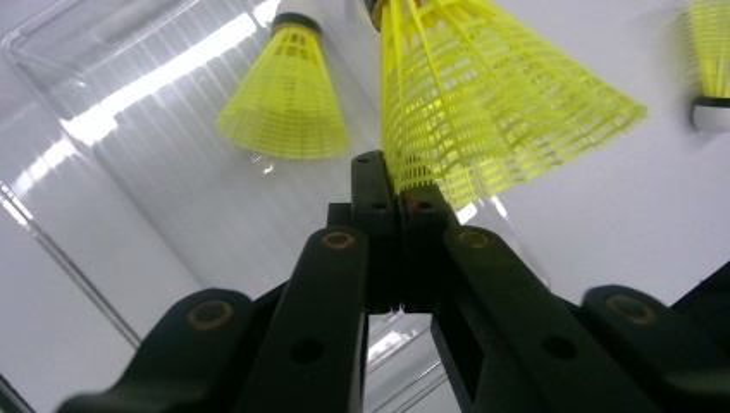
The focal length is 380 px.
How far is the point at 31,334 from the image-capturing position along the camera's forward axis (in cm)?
21.1

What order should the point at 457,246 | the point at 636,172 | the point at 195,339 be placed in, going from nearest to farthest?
the point at 195,339
the point at 457,246
the point at 636,172

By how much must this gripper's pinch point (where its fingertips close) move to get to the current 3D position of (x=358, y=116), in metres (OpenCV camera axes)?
(-0.009, -0.050, 0.118)

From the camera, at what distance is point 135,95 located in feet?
0.677

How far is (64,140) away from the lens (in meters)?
0.204

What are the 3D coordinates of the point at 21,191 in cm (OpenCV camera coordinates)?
(-18.8, -0.8, 20.3)

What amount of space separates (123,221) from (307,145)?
0.114 metres

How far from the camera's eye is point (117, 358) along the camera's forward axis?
0.219 metres

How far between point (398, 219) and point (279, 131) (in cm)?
13.8

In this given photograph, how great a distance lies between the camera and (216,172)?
0.711 feet

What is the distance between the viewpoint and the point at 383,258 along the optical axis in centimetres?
8.6

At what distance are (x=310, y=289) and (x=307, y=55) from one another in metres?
0.151

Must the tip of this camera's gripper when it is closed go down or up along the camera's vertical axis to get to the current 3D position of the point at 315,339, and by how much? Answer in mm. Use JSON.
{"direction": "down", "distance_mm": 24}

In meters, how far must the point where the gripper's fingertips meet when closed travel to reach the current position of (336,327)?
0.057

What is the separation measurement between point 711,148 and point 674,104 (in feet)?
0.146

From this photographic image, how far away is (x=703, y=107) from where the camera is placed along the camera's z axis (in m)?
0.241

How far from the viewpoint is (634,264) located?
26.2cm

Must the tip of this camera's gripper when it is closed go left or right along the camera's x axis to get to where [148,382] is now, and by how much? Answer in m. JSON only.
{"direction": "left", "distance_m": 0.033}

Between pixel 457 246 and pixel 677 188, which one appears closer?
pixel 457 246

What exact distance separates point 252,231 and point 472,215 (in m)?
0.138

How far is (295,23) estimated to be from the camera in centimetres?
18.6

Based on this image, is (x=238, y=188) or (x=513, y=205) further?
(x=513, y=205)

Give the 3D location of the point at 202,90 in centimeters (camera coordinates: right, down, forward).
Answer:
(-9.3, -6.6, 21.1)

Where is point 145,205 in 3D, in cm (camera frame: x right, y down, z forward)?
(-12.6, -0.1, 21.3)

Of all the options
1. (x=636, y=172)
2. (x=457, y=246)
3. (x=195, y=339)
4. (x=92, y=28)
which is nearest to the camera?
(x=195, y=339)

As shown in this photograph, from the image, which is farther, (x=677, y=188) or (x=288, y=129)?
(x=677, y=188)

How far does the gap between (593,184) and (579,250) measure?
0.045 metres
